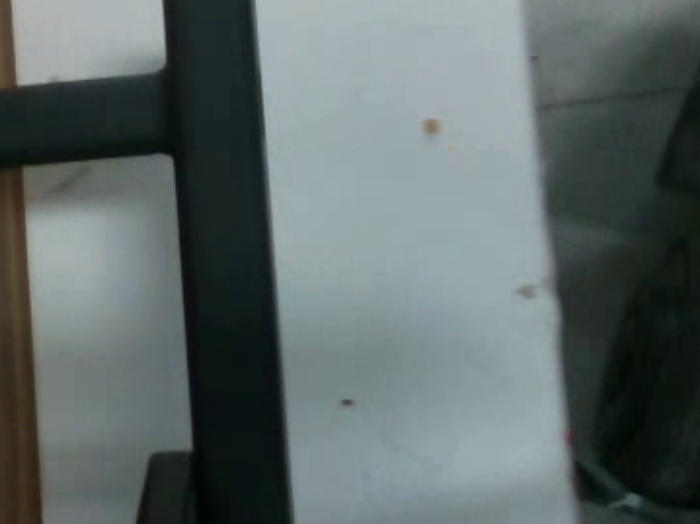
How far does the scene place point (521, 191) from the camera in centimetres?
25.5

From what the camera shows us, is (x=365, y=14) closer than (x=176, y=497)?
No

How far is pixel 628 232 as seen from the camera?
995mm

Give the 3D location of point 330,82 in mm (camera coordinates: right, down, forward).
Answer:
(-4, -39, 260)

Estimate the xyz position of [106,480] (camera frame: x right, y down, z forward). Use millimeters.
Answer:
(-53, 47, 249)

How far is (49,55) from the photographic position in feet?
0.870

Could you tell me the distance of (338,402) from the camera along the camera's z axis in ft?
0.819

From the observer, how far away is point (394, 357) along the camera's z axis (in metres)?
0.250

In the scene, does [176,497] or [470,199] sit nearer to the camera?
[176,497]

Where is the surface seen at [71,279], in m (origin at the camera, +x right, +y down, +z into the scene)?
(-0.061, 0.004, 0.257)

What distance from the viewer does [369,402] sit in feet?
0.817

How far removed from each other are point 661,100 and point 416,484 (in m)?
0.821

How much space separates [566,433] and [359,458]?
43 mm

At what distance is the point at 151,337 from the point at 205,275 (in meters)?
0.079

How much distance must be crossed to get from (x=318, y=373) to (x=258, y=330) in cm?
7.5

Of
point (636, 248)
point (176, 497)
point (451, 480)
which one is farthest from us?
point (636, 248)

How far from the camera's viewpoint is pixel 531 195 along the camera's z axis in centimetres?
25.5

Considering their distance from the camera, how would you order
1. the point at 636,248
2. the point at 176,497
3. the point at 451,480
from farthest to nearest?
the point at 636,248 → the point at 451,480 → the point at 176,497

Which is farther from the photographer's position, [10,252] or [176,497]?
[10,252]

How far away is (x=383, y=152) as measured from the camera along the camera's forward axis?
0.257 m

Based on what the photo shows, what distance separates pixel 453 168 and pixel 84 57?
0.086 metres

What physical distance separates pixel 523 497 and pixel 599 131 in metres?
0.797

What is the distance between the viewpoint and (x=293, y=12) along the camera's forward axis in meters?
0.263
